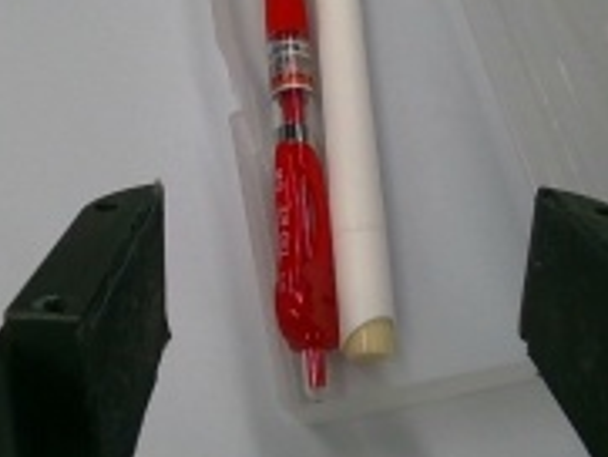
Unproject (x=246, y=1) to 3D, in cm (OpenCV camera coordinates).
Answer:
(-1.7, -6.8, 21.5)

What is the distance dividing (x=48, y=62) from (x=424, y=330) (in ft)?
0.444

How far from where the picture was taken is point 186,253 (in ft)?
0.612

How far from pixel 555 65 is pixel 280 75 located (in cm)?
7.4

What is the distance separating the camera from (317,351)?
166 mm

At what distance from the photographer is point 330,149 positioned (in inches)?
7.18

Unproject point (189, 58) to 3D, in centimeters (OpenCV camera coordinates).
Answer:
(-3.3, -5.0, 21.0)

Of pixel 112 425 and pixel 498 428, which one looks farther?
pixel 498 428

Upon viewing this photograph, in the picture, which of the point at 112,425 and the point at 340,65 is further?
the point at 340,65

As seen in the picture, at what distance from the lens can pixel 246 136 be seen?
197 mm

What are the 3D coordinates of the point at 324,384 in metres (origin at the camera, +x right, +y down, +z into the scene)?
(0.004, 0.035, 0.165)

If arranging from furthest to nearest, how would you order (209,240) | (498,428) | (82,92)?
(82,92), (209,240), (498,428)

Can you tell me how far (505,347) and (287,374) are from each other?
50 millimetres

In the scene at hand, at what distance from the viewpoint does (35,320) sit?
0.225ft

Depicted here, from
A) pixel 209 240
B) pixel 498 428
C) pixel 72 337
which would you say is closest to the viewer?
pixel 72 337

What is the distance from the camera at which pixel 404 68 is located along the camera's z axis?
0.200m

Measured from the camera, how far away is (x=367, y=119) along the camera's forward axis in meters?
0.186

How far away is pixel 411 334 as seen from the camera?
0.173m

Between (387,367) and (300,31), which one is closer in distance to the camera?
(387,367)

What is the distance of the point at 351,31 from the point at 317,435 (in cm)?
10.4

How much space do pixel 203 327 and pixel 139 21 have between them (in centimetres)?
9.8

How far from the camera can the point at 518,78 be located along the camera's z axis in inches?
7.69

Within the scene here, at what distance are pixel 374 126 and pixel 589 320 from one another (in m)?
0.115
